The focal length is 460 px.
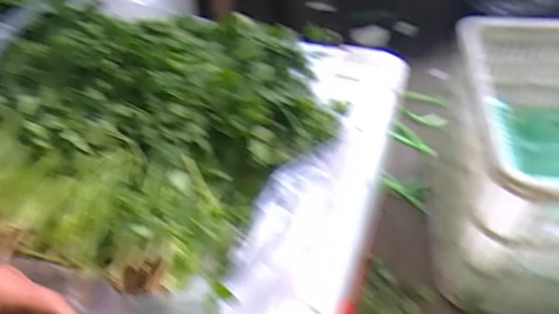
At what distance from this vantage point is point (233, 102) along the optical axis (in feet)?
1.50

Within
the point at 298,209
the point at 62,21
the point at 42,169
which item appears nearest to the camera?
the point at 298,209

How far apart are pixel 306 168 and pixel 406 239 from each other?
45.7 centimetres

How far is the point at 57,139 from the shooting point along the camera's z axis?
16.84 inches

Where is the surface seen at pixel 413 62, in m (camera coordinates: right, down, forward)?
(0.344, -0.243, 1.211)

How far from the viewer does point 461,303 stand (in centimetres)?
69.4

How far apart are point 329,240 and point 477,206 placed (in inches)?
9.81

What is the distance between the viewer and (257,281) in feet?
1.17

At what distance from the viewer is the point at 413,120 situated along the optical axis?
1.03 metres

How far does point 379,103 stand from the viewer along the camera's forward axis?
0.61 m

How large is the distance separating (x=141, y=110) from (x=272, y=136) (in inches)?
5.36

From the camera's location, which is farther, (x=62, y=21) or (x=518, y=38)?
(x=518, y=38)

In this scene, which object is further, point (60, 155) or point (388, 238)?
point (388, 238)

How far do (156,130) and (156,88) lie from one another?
0.04 meters

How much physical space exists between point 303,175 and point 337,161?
45 mm

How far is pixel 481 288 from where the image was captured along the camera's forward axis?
667mm

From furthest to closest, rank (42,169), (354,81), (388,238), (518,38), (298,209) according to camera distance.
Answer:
(388,238) > (518,38) > (354,81) > (42,169) > (298,209)

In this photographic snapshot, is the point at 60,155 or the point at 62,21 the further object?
the point at 62,21

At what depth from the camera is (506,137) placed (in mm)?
695

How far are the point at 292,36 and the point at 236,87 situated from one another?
0.11 m

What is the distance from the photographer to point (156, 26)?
522 millimetres

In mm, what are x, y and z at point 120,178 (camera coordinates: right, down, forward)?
(-152, 21, 434)

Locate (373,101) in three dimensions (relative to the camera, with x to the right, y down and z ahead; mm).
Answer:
(120, -73, 608)
